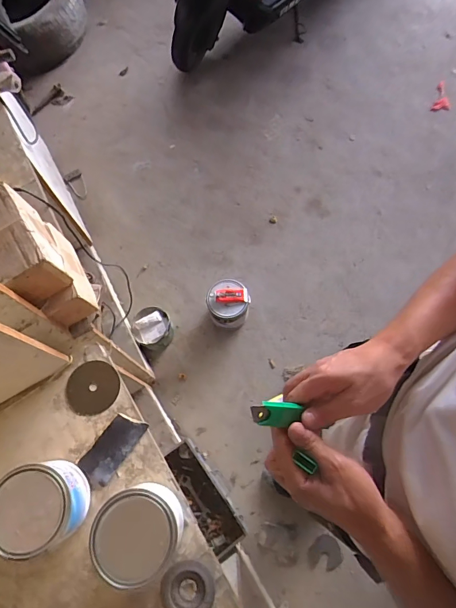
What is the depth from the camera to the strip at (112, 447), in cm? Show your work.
Edges: (143, 422), (91, 489)
Real size across the view: about 16.2 cm
Apparent size = sqrt((143 - 91)^2 + (489 - 422)^2) = 85 px
Focal length: about 370 px
Distance from the camera = focal length * real size / apparent size = 370 * 16.2 / 85 = 70.5 cm
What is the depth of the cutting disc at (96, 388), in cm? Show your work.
Edges: (93, 360), (93, 416)
Real size across the view: about 11.3 cm
Apparent size = 416 - 360 = 56 px
Distance from the camera = focal length * real size / apparent size = 370 * 11.3 / 56 = 74.7 cm
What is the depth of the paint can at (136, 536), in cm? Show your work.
Edges: (138, 484), (138, 588)
Real size across the view: about 17.1 cm
Apparent size = 588 - 484 = 104 px
Distance from the camera = focal length * real size / apparent size = 370 * 17.1 / 104 = 60.8 cm
